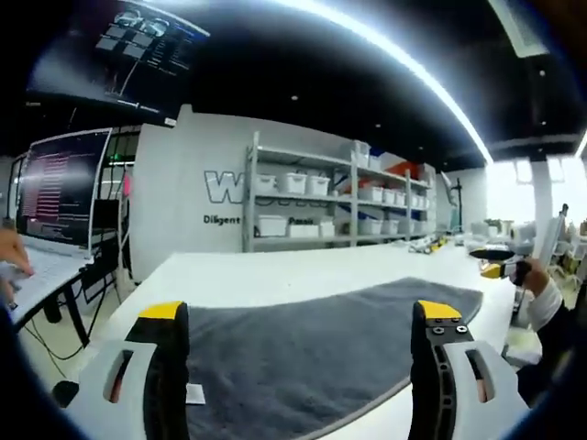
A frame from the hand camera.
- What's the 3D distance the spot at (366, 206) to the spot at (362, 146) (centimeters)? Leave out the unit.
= 129.6
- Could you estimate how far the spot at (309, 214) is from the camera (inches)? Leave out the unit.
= 125.9
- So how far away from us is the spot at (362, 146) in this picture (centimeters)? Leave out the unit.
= 296.8
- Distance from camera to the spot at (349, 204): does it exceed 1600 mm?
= Yes
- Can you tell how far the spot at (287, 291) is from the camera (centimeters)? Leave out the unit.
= 52.5
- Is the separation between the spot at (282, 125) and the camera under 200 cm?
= No
